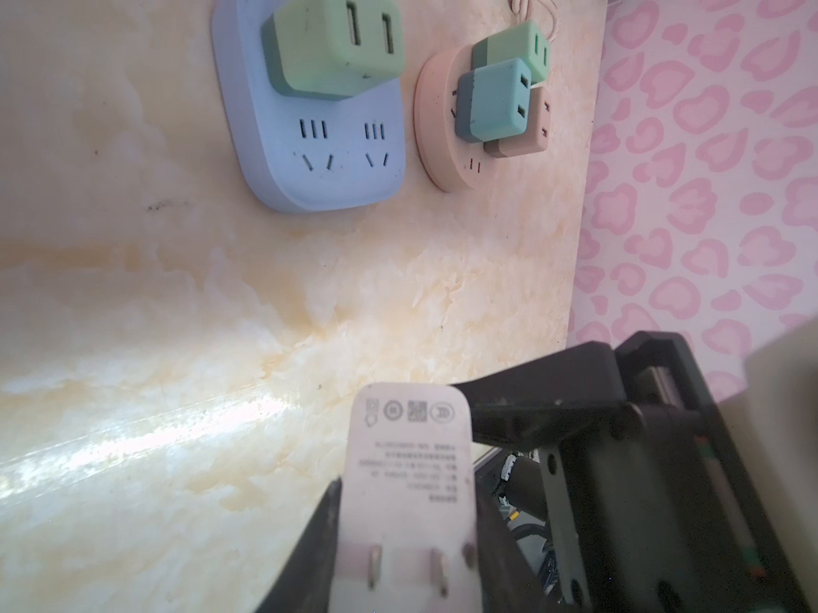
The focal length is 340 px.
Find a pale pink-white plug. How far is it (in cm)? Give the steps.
Position in the image: (412, 461)
Opposite edges: (340, 497), (475, 497)
Apparent size = 475 − 340 = 135 px
Actual size ≈ 3.2 cm
Depth = focal length × actual size ÷ apparent size = 340 × 3.2 ÷ 135 = 8.1 cm
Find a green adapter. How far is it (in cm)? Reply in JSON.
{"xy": [336, 47], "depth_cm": 12.1}
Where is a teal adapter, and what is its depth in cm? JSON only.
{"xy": [494, 101], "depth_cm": 23.4}
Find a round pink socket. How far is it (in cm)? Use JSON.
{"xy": [441, 159], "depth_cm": 26.4}
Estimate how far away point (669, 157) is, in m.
0.61
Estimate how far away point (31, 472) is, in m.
0.13
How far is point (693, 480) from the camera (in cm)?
9.1
